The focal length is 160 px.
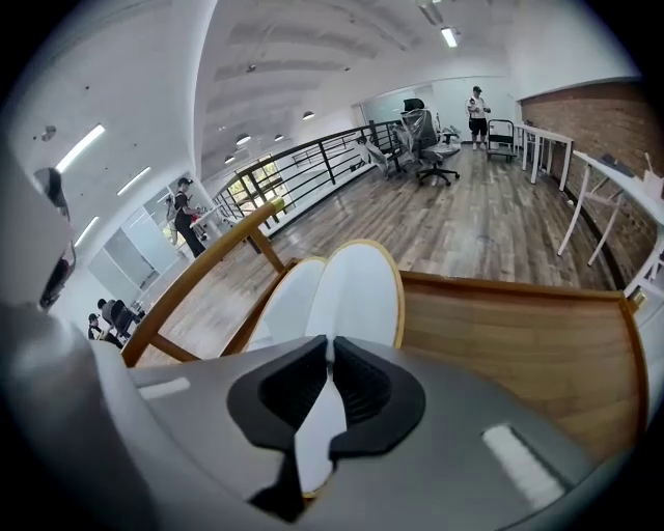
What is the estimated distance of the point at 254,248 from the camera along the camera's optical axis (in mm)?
1995

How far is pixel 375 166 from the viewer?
11.388 feet

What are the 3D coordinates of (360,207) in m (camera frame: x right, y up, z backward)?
(0.376, 0.674, -1.984)

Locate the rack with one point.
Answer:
(519, 333)

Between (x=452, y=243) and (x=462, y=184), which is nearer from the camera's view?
(x=452, y=243)

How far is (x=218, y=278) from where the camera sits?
1.973 meters

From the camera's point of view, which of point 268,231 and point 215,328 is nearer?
point 215,328

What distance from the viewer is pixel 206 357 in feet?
3.319

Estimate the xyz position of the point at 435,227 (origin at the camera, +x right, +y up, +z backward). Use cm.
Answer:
(92.7, 28.3, -124.5)

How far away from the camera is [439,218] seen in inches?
51.79

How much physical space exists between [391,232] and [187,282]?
1.470 m

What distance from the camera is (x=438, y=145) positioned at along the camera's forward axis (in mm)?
1675

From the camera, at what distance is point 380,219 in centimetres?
163.2

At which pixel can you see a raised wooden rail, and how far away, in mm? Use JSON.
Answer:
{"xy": [197, 279], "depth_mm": 186}

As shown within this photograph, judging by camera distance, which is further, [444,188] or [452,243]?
[444,188]

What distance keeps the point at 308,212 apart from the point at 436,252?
6.562 feet

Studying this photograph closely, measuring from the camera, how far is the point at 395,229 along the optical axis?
55.58 inches

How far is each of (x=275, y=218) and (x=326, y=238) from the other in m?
1.113

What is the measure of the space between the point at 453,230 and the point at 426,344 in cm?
140.9
